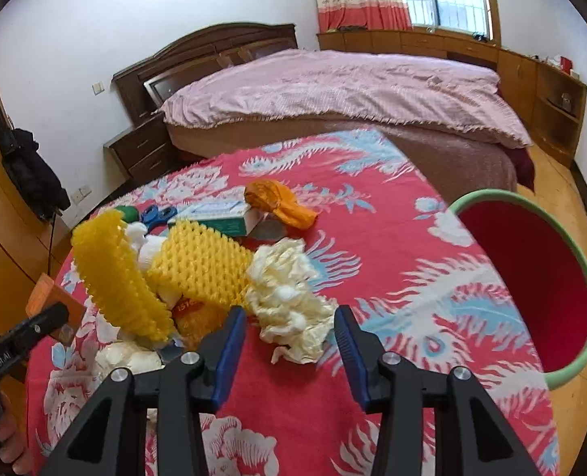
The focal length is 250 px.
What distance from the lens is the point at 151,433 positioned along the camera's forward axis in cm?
11.3

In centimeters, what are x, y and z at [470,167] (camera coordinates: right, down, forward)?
(45.7, -18.8, 50.7)

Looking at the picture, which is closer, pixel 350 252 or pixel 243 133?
pixel 350 252

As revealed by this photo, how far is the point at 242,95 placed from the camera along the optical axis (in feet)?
3.466

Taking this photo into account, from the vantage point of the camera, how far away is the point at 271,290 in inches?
5.43

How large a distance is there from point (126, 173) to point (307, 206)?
1.718 meters

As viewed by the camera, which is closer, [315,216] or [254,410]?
[254,410]

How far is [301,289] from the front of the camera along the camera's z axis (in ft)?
0.459

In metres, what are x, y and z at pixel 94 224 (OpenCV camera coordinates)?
(-0.110, -0.009, 0.105)

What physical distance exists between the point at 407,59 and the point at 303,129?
1355 millimetres

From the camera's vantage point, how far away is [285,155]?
34.4 cm

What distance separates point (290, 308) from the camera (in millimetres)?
137

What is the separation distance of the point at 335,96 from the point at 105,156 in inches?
69.04

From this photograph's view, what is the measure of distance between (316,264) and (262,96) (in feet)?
3.329

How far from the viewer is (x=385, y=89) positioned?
65.6 cm

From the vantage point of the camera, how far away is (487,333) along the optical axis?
0.399 feet

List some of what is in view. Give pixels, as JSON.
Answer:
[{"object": "red bin", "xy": [531, 291]}]

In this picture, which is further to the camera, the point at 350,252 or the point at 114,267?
the point at 350,252
